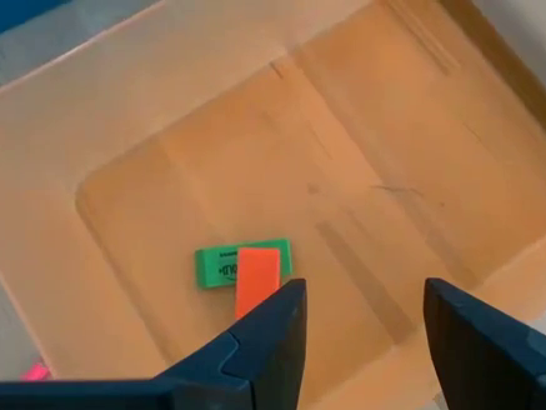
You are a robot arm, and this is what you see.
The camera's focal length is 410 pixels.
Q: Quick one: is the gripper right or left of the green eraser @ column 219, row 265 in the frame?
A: right
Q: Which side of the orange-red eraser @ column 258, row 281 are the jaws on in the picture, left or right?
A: right
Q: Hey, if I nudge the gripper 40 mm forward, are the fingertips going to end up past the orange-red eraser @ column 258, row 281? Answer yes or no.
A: no
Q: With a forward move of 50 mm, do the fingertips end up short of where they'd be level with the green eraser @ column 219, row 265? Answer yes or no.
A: yes
